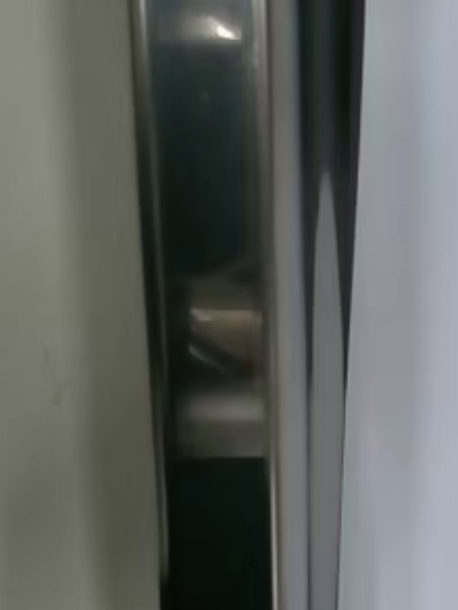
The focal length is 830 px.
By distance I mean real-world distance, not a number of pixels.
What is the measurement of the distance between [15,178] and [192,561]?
4.9 cm

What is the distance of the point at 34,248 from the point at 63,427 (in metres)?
0.02

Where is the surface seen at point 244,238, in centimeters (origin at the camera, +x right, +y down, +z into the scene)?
(0.1, -0.5, 6.5)

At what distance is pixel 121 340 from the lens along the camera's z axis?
0.332ft

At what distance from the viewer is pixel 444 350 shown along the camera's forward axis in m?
0.10

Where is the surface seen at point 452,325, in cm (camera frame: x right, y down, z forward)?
(2.6, 0.2, 10.0)

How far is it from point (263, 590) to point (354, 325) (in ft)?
0.12

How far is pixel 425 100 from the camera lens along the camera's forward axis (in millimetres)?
93

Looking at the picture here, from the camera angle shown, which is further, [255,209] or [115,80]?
[115,80]

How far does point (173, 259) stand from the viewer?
65 mm

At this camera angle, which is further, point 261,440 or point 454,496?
point 454,496

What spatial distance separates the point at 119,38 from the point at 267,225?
3.9 centimetres

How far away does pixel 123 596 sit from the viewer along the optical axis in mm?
110

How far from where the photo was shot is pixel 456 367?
0.10m

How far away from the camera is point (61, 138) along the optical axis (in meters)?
0.10

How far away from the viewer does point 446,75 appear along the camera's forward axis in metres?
0.09

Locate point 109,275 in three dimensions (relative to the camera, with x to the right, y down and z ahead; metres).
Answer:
(-0.015, -0.004, 0.099)

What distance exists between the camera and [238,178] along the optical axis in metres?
0.06

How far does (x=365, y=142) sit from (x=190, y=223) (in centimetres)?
3.6

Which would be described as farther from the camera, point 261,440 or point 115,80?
point 115,80

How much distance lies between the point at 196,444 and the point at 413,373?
4.1 centimetres
